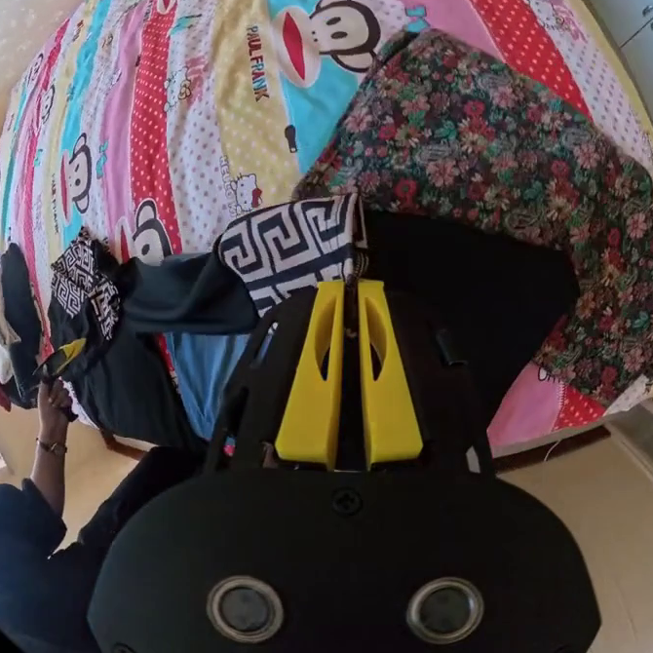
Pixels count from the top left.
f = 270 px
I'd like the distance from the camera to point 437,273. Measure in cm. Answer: It's 24.6 cm away.
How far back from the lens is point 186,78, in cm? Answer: 29.3 cm from the camera.
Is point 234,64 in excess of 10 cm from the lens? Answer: Yes
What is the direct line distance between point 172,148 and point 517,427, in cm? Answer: I'd say 65.6 cm.
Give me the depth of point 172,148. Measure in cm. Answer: Roughly 33.2 cm from the viewpoint.
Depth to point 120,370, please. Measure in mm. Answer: I'd estimate 471 mm.
